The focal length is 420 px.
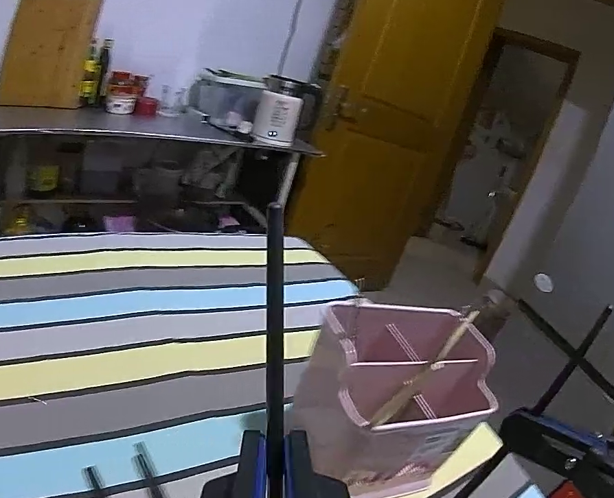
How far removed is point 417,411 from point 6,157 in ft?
4.823

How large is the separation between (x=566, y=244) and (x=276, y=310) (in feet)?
3.963

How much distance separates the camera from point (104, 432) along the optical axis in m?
0.293

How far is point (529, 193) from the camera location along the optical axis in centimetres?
279.9

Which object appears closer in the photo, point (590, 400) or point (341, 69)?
point (590, 400)

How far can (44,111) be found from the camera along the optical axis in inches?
46.68

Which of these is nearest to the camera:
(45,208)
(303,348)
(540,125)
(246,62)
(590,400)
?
(303,348)

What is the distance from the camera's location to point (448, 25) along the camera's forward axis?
1.654 m

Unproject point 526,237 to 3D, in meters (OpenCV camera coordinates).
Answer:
(1.614, -0.148, 2.832)

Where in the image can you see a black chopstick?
(273, 300)

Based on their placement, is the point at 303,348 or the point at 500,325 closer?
the point at 303,348

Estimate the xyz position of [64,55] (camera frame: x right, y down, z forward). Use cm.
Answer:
(-81.8, -73.6, 120.7)

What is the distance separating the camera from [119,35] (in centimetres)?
133.1

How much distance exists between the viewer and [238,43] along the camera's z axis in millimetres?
1610

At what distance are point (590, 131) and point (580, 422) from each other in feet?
7.442

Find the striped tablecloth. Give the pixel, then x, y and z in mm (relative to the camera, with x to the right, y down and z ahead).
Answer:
(7, 348), at (-294, 84, 330)

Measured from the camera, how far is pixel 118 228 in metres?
1.403

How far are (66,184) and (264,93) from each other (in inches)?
30.76

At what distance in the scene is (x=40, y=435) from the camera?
0.264 meters

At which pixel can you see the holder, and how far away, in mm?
(391,437), 262 mm
